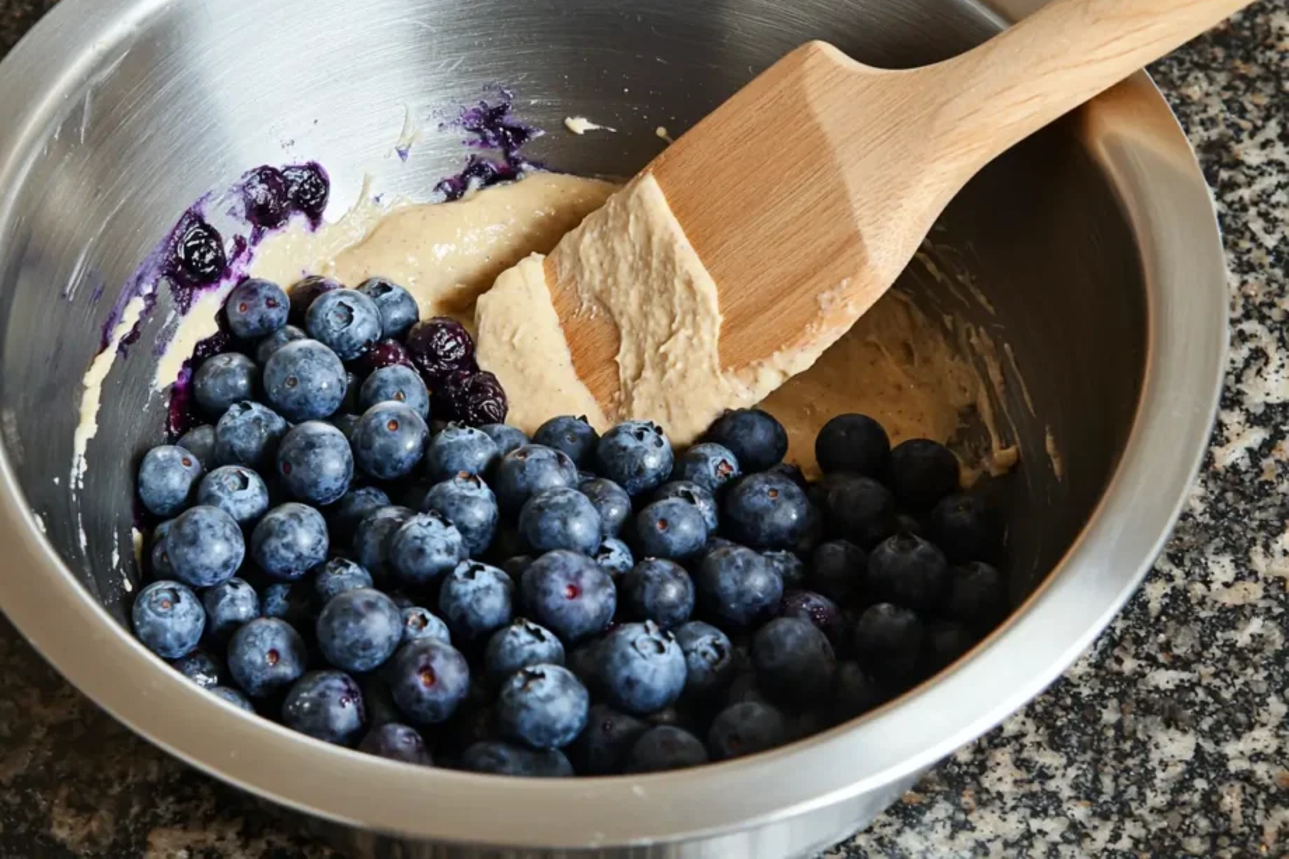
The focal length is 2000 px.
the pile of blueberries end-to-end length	15.8 cm
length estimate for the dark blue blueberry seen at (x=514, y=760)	1.8 cm
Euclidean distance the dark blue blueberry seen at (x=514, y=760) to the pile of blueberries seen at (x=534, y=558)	5.2 cm
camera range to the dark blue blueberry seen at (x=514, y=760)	32.8 cm
